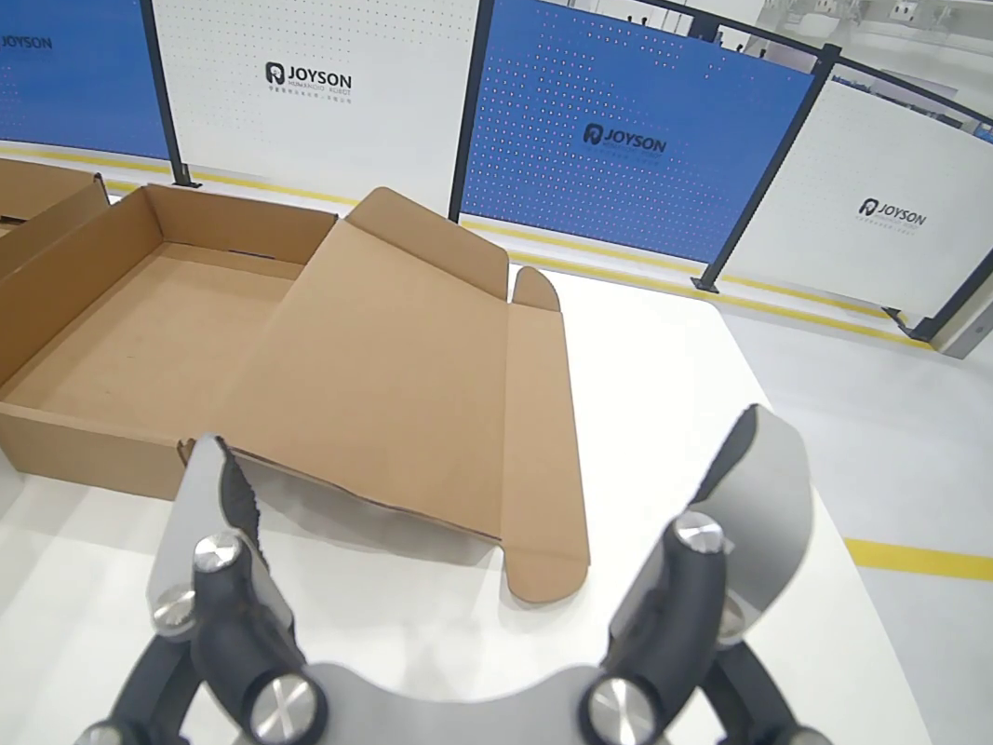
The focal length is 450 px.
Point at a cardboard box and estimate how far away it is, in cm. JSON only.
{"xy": [364, 354], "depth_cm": 35.3}
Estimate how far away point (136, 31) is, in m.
1.858
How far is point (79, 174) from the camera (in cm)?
44.3
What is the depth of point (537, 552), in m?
0.305
